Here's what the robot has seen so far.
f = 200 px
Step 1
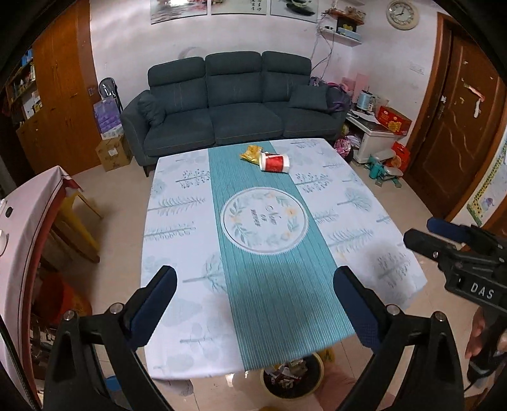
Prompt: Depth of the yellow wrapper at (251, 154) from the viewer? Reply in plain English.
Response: The yellow wrapper at (251, 154) sits 59cm from the camera.

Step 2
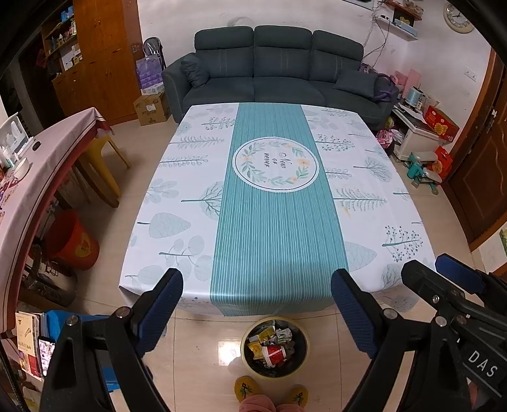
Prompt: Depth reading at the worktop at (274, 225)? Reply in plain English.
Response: The worktop at (274, 225) lies at roughly 36cm from the camera.

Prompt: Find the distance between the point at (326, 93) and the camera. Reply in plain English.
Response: The point at (326, 93) is at a depth of 150cm.

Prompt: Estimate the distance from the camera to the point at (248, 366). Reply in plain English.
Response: The point at (248, 366) sits 51cm from the camera.

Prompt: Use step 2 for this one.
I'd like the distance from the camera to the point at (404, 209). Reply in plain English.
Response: The picture puts the point at (404, 209) at a depth of 39cm.

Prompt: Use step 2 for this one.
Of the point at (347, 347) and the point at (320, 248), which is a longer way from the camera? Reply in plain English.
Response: Between the point at (347, 347) and the point at (320, 248), the object deeper in the scene is the point at (347, 347).

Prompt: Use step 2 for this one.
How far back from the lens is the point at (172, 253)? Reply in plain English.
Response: The camera's distance to the point at (172, 253) comes out to 32cm.

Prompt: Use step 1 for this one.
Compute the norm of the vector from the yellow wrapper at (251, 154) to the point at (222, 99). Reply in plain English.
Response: Taking depth into account, the yellow wrapper at (251, 154) and the point at (222, 99) are 153cm apart.

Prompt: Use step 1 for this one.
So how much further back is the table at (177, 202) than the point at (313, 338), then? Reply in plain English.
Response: The distance from the camera to the table at (177, 202) minus the distance to the point at (313, 338) comes out to 21cm.

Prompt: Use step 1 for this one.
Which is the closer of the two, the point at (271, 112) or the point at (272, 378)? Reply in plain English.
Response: Between the point at (271, 112) and the point at (272, 378), the lens is nearest to the point at (272, 378).

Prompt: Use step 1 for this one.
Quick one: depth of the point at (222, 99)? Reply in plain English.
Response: The z-distance from the camera to the point at (222, 99) is 172cm.

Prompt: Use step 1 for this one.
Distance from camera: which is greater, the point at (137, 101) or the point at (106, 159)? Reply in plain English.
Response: Between the point at (137, 101) and the point at (106, 159), the object deeper in the scene is the point at (106, 159).

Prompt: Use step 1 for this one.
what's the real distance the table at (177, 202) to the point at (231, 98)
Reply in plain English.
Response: The point at (231, 98) lies at a distance from the table at (177, 202) of about 170cm.

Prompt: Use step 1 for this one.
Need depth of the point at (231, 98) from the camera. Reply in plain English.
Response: Seen from the camera, the point at (231, 98) lies at a depth of 173cm.

